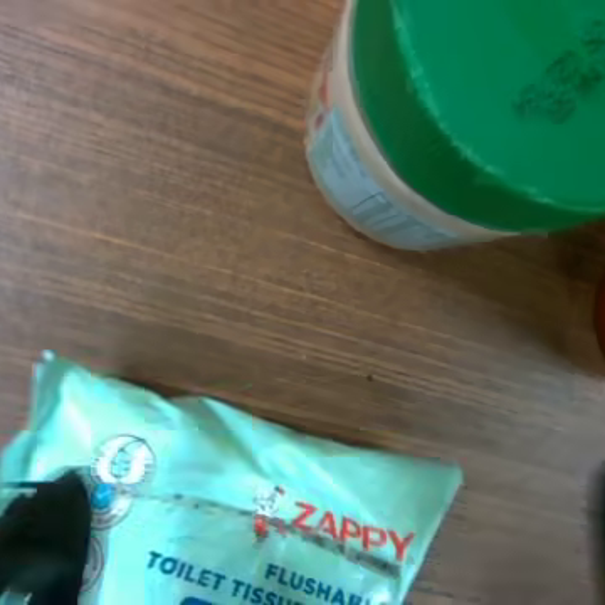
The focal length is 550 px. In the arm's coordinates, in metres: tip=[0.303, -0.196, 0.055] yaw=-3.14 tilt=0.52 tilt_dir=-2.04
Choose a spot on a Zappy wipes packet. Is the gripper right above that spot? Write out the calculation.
Zappy wipes packet: pixel (261, 515)
Where the gripper would land: (308, 431)
Gap right in the image ~ -0.013 m
Gap up in the image ~ -0.019 m
Image right, in the arm's axes = (cos(yaw), sin(yaw)) = (cos(-3.14), sin(-3.14)) = (-1.000, -0.002)
Image up, in the arm's axes = (-sin(yaw), cos(yaw)) = (0.002, -1.000)
Move = gap right * image right + gap up * image up = -0.013 * (-1.000, -0.002) + (-0.019) * (0.002, -1.000) = (0.013, 0.019) m
New position = tip + move = (0.303, -0.196) + (0.013, 0.019) = (0.316, -0.177) m
Distance to move = sqrt(0.013**2 + 0.019**2) = 0.023 m
Lined up (within 0.02 m)? 0.023 >= 0.02, so no
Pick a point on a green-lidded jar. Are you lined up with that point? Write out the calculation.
Green-lidded jar: pixel (515, 115)
Where the gripper would land: (308, 431)
Gap right in the image ~ 0.021 m
Gap up in the image ~ 0.064 m
Image right, in the arm's axes = (cos(yaw), sin(yaw)) = (cos(-3.14), sin(-3.14)) = (-1.000, -0.002)
Image up, in the arm's axes = (-sin(yaw), cos(yaw)) = (0.002, -1.000)
Move = gap right * image right + gap up * image up = 0.021 * (-1.000, -0.002) + 0.064 * (0.002, -1.000) = (-0.021, -0.064) m
New position = tip + move = (0.303, -0.196) + (-0.021, -0.064) = (0.282, -0.260) m
Distance to move = sqrt((-0.021)**2 + (-0.064)**2) = 0.067 m
Lined up (within 0.02 m)? 0.067 >= 0.02, so no
